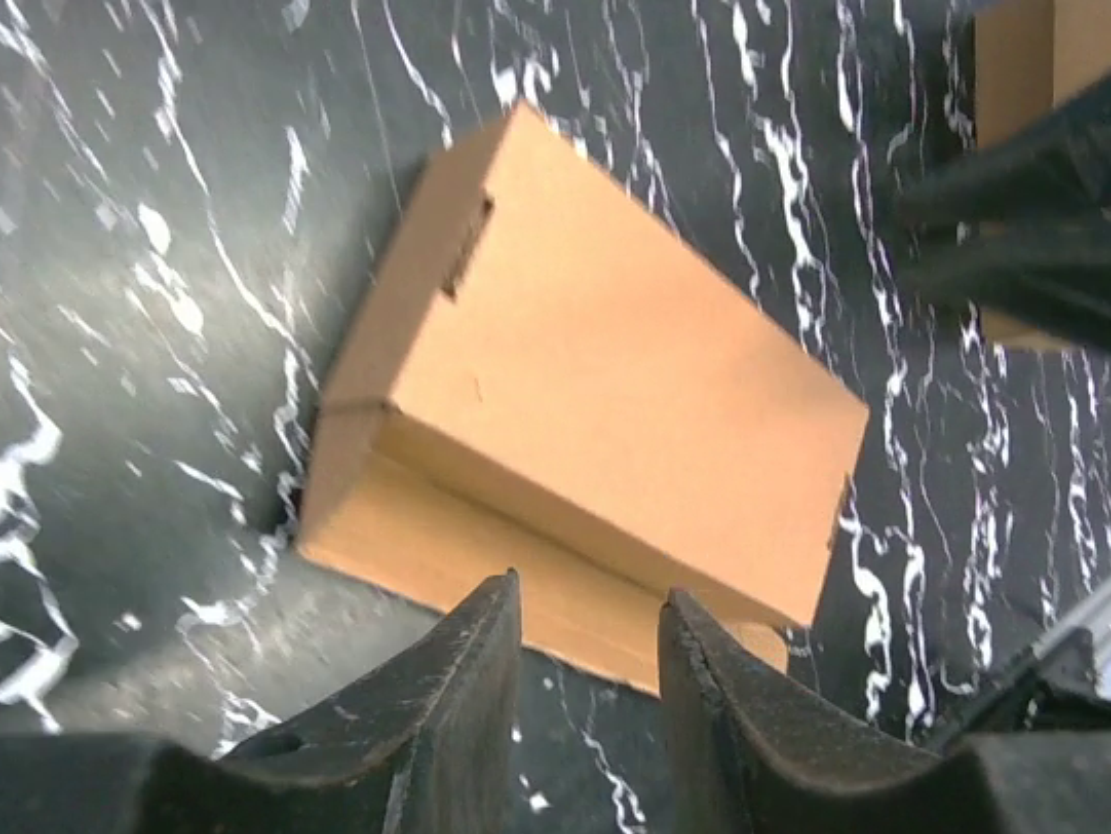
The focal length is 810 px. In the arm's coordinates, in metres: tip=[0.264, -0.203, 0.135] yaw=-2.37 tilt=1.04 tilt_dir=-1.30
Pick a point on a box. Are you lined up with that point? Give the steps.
Box: at (561, 405)
Going straight down, the gripper lands at: (384, 563)
Offset right in the picture ≈ 0.042 m
Offset up in the picture ≈ 0.043 m
Picture right, in the arm's axes = (cos(yaw), sin(yaw)) = (cos(-2.37), sin(-2.37)) = (-0.717, -0.697)
Picture up, in the arm's axes = (-sin(yaw), cos(yaw)) = (0.697, -0.717)
Move = offset right · picture right + offset up · picture up = 0.042 · (-0.717, -0.697) + 0.043 · (0.697, -0.717) = (0.000, -0.060) m
Target = tip + move = (0.264, -0.203) + (0.000, -0.060) = (0.264, -0.263) m
Length of the move = √(0.000² + (-0.060)²) = 0.060 m
Lined up (within 0.02 m)? 0.060 ≥ 0.02, so no
